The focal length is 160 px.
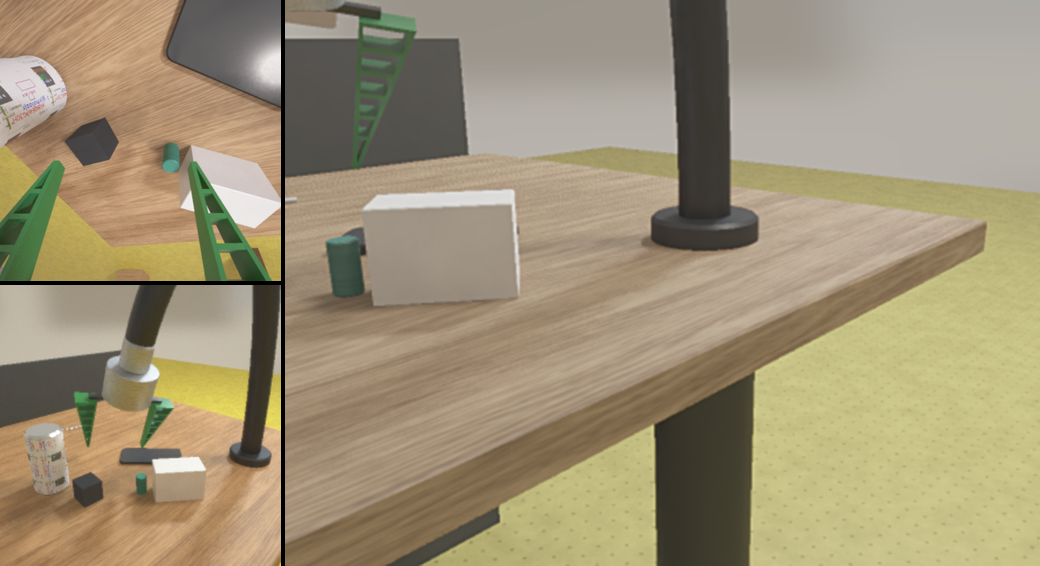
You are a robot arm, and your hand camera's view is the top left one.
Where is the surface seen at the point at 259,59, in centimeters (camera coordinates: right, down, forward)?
(10.5, -7.0, 13.4)

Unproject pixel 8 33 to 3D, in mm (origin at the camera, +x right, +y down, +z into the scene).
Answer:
(-137, -111, 171)

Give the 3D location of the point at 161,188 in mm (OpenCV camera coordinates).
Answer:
(34, 77, 255)

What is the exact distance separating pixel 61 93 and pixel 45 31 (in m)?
0.060

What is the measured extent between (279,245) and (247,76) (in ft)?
6.561

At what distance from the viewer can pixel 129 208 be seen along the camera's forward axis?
299 mm

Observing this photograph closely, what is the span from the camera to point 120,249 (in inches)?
78.64

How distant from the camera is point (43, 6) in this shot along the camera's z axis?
151 millimetres

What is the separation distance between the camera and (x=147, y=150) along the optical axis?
0.219m

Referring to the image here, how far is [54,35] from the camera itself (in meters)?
0.163

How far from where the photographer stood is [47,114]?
17.0 cm

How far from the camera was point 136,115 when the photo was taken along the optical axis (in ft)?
0.634

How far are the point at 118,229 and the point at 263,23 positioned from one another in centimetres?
39.5

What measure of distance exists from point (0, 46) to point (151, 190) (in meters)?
0.265

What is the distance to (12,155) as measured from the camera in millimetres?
1374

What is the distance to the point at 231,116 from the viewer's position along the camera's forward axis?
0.565 feet

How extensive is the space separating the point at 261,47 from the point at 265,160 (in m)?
0.135
